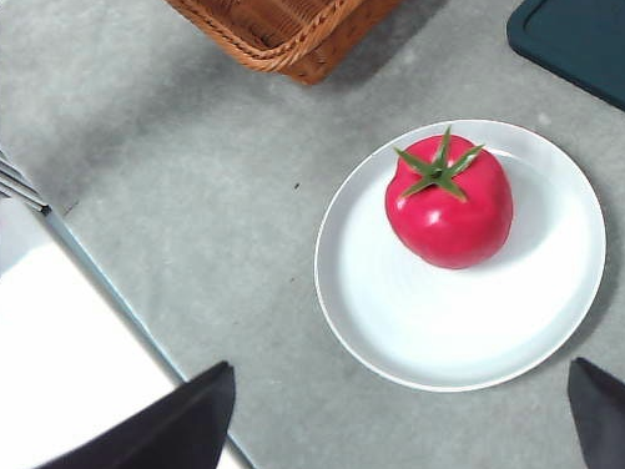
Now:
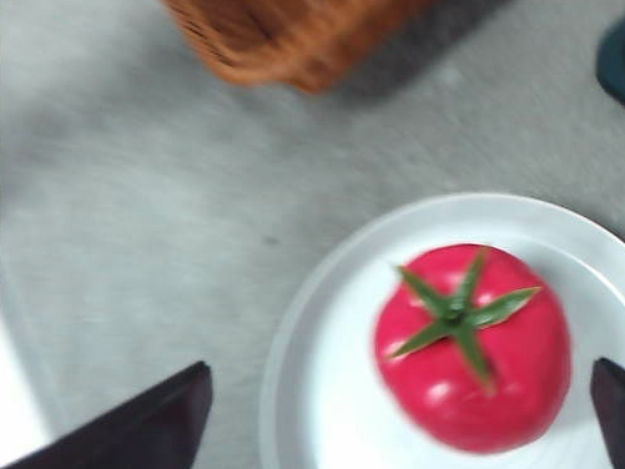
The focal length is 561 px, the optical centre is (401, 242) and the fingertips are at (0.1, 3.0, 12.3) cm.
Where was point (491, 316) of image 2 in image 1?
[458, 167]
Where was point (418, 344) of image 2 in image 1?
[416, 189]
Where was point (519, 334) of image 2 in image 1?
[477, 174]
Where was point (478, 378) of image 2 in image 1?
[455, 199]
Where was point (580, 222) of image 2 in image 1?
[509, 128]
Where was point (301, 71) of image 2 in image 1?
[306, 63]
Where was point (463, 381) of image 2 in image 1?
[447, 204]
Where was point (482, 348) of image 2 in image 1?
[455, 185]
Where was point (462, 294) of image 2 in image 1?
[439, 159]
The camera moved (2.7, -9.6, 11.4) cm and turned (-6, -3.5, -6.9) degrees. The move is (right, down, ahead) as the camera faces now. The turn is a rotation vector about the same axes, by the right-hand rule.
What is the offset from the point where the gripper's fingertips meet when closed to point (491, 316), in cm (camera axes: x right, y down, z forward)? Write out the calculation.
Same point in image 1: (458, 167)
Lens distortion: small
Without the rotation = (458, 167) rotated by (6, 3.5, 6.9) degrees = (507, 115)
Disparity in y = 115 − 316 = -201 px
Pixels from centre = 115 − 242 = -127 px
Depth = (focal length × move down − pixels from centre × move ahead) / disparity = (561 × (-9.6) − (-127) × 11.4) / (-201) = (-5385.6 − (-1447.8)) / (-201) = -3937.8 / (-201) = 19.6 cm
Right of the camera = (x − centre x) × depth / focal length = (491 − 401) × 19.6 / 561 = 3.1 cm
Down from the camera = (y − centre y) × depth / focal length = (316 − 242) × 19.6 / 561 = 2.6 cm
From the fingertips = (right, down, depth) − fingertips = (3.1, 2.6, 19.6) − (0.1, 3.0, 12.3) = (3.0, -0.4, 7.3) cm
Would closing now pinch that exact spot? no
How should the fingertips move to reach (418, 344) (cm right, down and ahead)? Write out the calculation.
Same point in image 1: (416, 189)
Lens distortion: small
Without the rotation = (416, 189) rotated by (6, 3.5, 6.9) degrees = (461, 133)
Disparity in y = 133 − 344 = -211 px
Pixels from centre = 133 − 242 = -109 px
Depth = (focal length × move down − pixels from centre × move ahead) / disparity = (561 × (-9.6) − (-109) × 11.4) / (-211) = (-5385.6 − (-1242.6)) / (-211) = -4143 / (-211) = 19.6 cm
Right of the camera = (x − centre x) × depth / focal length = (418 − 401) × 19.6 / 561 = 0.6 cm
Down from the camera = (y − centre y) × depth / focal length = (344 − 242) × 19.6 / 561 = 3.6 cm
From the fingertips = (right, down, depth) − fingertips = (0.6, 3.6, 19.6) − (0.1, 3.0, 12.3) = (0.5, 0.6, 7.3) cm
Would closing now pinch that exact spot? no
